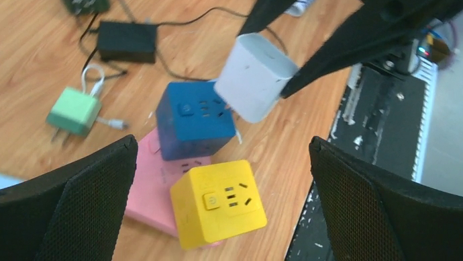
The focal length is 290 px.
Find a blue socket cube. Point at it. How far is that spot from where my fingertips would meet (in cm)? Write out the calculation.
Where the fingertips would meet: pixel (221, 138), depth ≈ 14.9 cm
Blue socket cube: pixel (194, 119), depth ≈ 26.0 cm
Forward = object depth - fingertip depth = 26.0 - 14.9 = 11.1 cm
Right of the fingertips ≈ -2.4 cm
Down from the fingertips ≈ -0.3 cm
Total distance = sqrt(forward^2 + right^2 + down^2) = sqrt(11.1^2 + (-2.4)^2 + (-0.3)^2) = 11.4 cm
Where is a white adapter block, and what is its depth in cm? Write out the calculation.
Position in the image: (258, 72)
Edge pixels: (232, 108), (273, 44)
Size in pixels = sqrt((273 - 232)^2 + (108 - 44)^2) = 76 px
Physical size ≈ 4.9 cm
Distance from the camera = focal length * physical size / size in pixels = 290 * 4.9 / 76 = 18.7 cm
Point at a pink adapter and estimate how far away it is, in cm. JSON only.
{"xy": [159, 173], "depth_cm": 28.7}
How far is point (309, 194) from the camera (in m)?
0.345
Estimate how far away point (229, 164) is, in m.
0.253
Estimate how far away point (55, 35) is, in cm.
38.0
